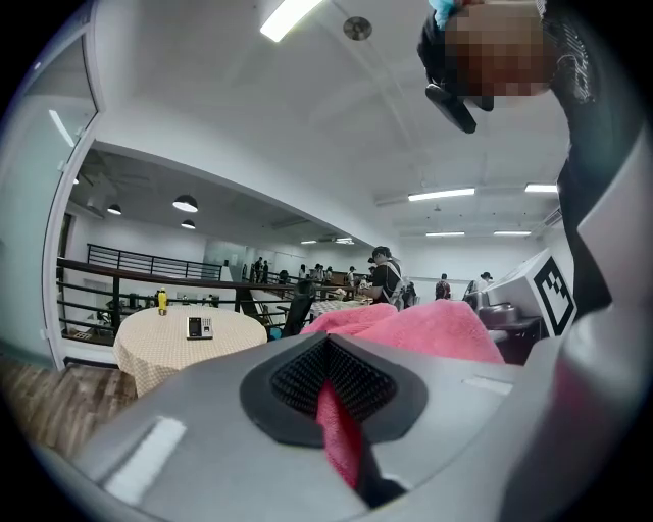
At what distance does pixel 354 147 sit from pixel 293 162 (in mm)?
1587

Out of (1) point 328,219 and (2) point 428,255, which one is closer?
(1) point 328,219

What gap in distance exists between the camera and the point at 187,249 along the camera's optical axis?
18.501 feet

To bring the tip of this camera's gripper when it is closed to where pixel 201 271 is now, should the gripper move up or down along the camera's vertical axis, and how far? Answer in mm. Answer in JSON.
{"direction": "down", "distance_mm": 670}

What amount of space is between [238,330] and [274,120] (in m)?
3.263

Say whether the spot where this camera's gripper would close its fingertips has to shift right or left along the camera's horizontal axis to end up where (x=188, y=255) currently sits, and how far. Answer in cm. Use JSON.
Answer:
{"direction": "left", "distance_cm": 640.0}

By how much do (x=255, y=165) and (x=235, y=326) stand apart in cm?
211.5

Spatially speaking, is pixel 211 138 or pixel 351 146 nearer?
pixel 211 138

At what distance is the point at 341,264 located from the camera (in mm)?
7783

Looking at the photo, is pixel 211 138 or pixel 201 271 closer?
pixel 211 138

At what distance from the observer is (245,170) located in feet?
5.952

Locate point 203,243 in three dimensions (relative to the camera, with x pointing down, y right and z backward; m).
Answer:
(-0.683, -5.990, -6.274)

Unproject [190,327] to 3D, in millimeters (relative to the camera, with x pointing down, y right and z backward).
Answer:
(463, -893, -754)

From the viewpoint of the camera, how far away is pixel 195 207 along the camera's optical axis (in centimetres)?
255.4

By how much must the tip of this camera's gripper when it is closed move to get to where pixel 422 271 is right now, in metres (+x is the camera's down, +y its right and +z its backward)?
(0.606, 4.332, -6.164)

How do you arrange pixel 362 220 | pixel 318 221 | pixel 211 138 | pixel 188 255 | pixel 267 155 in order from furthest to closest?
pixel 188 255 > pixel 362 220 > pixel 318 221 > pixel 267 155 > pixel 211 138

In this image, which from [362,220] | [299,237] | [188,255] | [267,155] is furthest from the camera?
[299,237]

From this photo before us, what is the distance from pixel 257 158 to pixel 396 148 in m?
2.880

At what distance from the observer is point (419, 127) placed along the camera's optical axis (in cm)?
217.5

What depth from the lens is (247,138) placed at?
5.967ft

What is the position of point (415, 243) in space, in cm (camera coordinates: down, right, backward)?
(-65.8, 415.1, -658.1)

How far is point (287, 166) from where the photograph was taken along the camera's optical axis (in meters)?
2.381

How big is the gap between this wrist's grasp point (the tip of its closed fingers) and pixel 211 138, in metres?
2.579

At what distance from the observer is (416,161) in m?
3.013

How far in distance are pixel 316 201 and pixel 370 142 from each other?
6.061ft

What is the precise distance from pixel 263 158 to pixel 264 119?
0.850 m

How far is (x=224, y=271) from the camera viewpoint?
660.0 cm
